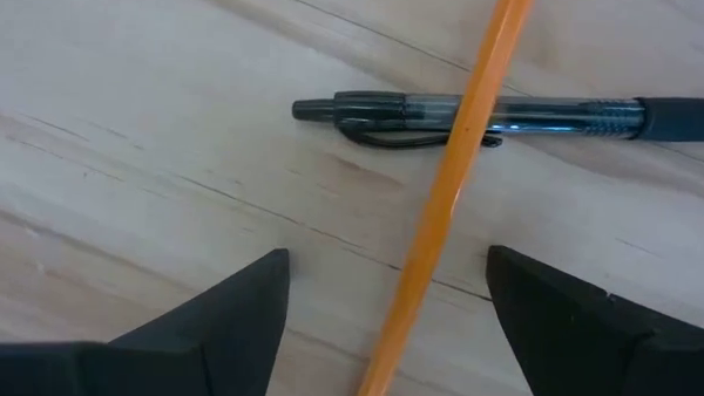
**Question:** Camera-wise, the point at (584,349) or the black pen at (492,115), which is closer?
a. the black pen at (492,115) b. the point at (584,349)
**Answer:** b

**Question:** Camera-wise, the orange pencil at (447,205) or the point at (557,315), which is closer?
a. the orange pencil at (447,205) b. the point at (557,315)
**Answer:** b

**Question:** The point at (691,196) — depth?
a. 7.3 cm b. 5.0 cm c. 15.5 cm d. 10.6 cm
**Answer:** d

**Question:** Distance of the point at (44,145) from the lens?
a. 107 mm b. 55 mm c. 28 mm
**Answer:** a

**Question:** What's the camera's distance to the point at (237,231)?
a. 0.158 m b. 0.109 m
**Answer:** b

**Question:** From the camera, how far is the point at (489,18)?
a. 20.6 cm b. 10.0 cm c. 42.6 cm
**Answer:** b

